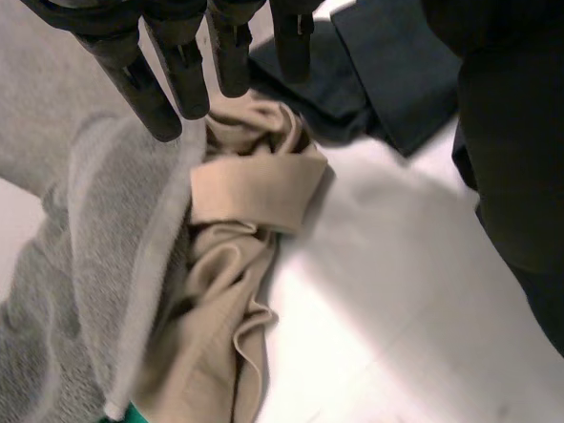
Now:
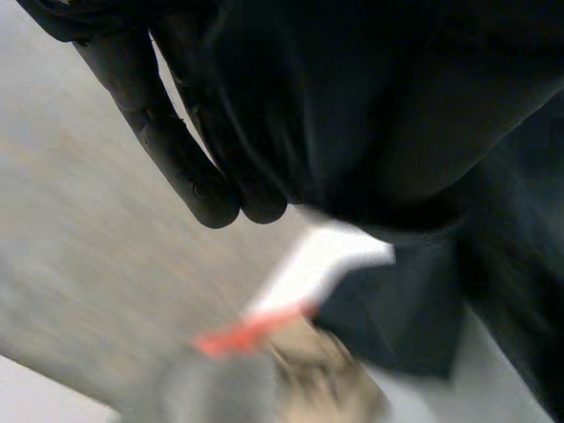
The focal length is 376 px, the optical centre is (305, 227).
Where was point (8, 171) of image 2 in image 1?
out of view
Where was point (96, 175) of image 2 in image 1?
out of view
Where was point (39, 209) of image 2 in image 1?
out of view
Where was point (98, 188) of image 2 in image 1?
out of view
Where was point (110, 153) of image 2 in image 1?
out of view
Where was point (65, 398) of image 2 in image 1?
[19, 198]
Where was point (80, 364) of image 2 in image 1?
[30, 164]
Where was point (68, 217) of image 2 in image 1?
out of view
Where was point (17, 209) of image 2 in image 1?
out of view
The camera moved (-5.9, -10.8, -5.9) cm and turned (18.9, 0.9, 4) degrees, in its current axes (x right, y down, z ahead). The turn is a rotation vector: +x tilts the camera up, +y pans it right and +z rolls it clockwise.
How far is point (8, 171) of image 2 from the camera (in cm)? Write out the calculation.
Same point in image 1: out of view, so can't triangulate
Depth ≈ 54.7 cm
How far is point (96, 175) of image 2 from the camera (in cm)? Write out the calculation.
Same point in image 1: out of view, so can't triangulate
Depth ≈ 58.6 cm
